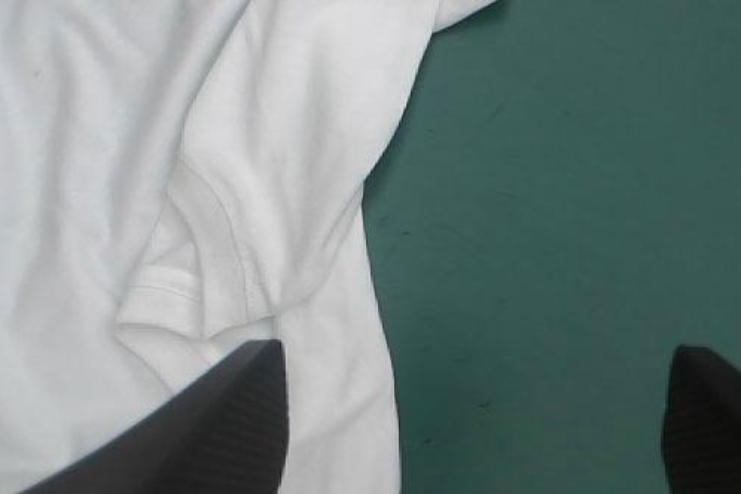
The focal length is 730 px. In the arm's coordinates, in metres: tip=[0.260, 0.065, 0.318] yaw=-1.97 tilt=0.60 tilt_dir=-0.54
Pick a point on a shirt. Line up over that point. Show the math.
Shirt: pixel (176, 103)
Where the gripper would land: (419, 381)
Gap right in the picture ≈ -0.124 m
Gap up in the picture ≈ 0.130 m
Picture right, in the arm's axes = (cos(yaw), sin(yaw)) = (cos(-1.97), sin(-1.97)) = (-0.389, -0.921)
Picture up, in the arm's axes = (-sin(yaw), cos(yaw)) = (0.921, -0.389)
Move = gap right * picture right + gap up * picture up = -0.124 * (-0.389, -0.921) + 0.130 * (0.921, -0.389) = (0.168, 0.064) m
Target = tip + move = (0.260, 0.065) + (0.168, 0.064) = (0.428, 0.129) m
Length of the move = sqrt(0.168^2 + 0.064^2) = 0.180 m
Lined up before the move (within 0.02 m)? 0.180 >= 0.02, so no
